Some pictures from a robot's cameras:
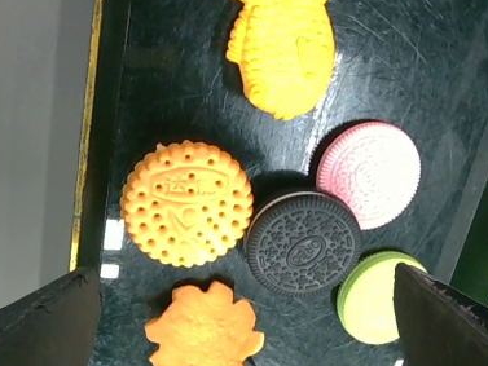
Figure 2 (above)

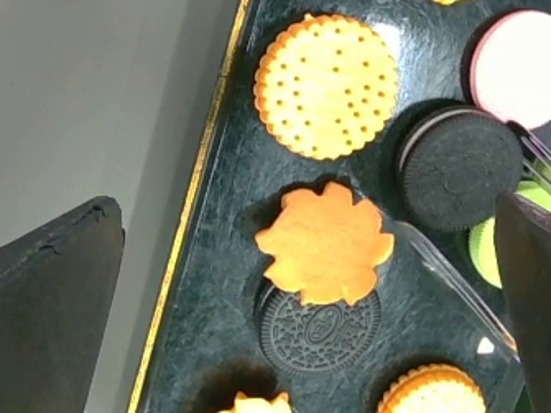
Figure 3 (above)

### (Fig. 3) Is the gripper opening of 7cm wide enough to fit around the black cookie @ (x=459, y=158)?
yep

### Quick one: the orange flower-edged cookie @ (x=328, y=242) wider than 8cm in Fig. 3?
nope

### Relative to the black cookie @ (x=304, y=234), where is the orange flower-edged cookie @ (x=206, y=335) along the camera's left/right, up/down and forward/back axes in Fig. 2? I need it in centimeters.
left by 4cm, down by 4cm, forward by 0cm

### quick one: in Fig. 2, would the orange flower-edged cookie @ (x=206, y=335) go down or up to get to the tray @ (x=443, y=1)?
up

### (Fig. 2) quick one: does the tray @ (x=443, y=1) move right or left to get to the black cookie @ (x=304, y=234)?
left

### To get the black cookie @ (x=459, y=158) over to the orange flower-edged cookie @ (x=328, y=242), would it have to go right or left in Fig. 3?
left

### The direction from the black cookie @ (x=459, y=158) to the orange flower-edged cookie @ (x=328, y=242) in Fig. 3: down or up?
down

